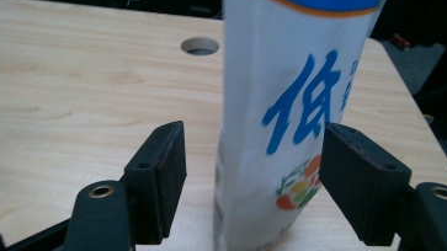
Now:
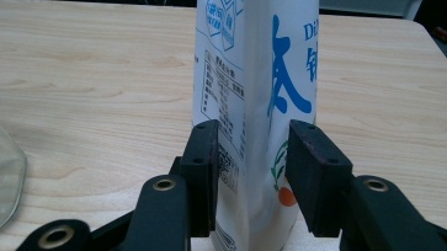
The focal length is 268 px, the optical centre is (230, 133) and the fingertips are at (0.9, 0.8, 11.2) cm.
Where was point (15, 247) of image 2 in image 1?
out of view
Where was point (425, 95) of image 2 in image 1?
[382, 120]
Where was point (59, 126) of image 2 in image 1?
out of view
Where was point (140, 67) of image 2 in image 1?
[94, 82]
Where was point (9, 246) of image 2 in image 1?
out of view
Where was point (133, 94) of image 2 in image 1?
[84, 115]
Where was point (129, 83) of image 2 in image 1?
[80, 101]
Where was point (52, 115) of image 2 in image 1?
out of view
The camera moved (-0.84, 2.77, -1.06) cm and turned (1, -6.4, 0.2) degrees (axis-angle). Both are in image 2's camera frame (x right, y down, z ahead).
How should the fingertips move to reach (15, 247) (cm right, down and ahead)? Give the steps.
In image 1: out of view, so can't triangulate
Depth by eye ~ 15.9 cm
Right of the camera ~ -12.9 cm
Down from the camera ~ 6.9 cm
Offset = (right, down, depth) - fingertips = (-12.9, 6.9, 15.9) - (0.9, 0.8, 11.2) = (-13.8, 6.1, 4.7) cm
Between the fingers? no
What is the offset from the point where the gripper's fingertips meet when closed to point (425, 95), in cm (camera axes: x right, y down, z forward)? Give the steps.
In image 1: (382, 120)
Lens distortion: small
Without the rotation = (382, 120) rotated by (-1, 6.4, -0.2) degrees = (424, 123)
Disparity in y = 123 - 95 = 28 px
Pixels from centre = 123 - 133 = -10 px
Depth = (focal length * move down - pixels from centre * move ahead) / disparity = (268 * 2.77 - (-10) * (-1.06)) / 28 = (742.36 - 10.6) / 28 = 731.76 / 28 = 26.1 cm
Right of the camera ~ 19.2 cm
Down from the camera ~ -3.8 cm
Offset = (right, down, depth) - fingertips = (19.2, -3.8, 26.1) - (0.9, 0.8, 11.2) = (18.3, -4.6, 14.9) cm
Between the fingers? no
